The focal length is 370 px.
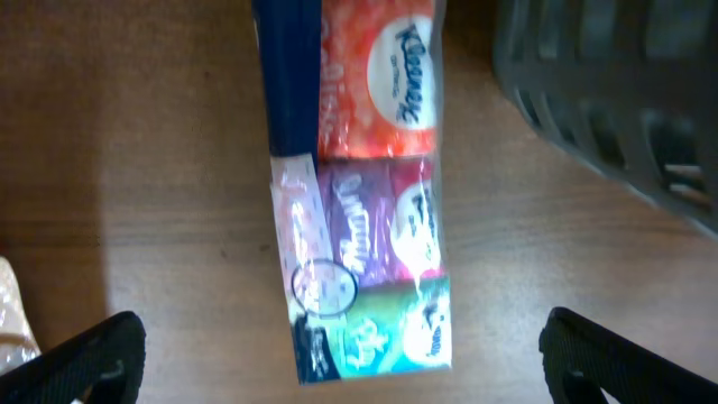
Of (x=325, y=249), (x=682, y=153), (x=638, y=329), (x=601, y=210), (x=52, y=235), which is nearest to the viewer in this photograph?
(x=682, y=153)

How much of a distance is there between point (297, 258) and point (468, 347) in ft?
0.503

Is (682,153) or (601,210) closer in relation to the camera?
(682,153)

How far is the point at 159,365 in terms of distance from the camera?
223mm

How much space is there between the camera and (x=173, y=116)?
0.176m

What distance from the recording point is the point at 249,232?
0.653 ft

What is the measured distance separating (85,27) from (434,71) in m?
0.156

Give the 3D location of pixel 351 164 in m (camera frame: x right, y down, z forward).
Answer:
(-0.003, -0.014, 0.130)

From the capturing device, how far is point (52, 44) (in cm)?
16.2

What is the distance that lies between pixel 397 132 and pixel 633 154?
68 mm

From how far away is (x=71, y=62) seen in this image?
0.165 metres

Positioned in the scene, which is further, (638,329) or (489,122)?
(638,329)

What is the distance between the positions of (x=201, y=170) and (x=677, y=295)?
0.304 meters

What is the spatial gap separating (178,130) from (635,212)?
0.258 meters

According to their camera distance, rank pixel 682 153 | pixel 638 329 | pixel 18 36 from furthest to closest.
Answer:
1. pixel 638 329
2. pixel 18 36
3. pixel 682 153

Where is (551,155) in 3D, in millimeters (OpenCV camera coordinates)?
(104, -26, 198)

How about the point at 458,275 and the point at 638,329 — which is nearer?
the point at 458,275

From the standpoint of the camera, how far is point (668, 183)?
0.249ft

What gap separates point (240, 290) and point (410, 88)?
152 mm

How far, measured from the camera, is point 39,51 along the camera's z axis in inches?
6.40

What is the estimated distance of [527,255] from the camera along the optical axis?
217 millimetres

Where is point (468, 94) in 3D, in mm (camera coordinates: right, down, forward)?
(55, -54, 183)

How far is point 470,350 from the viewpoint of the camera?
23.8 cm
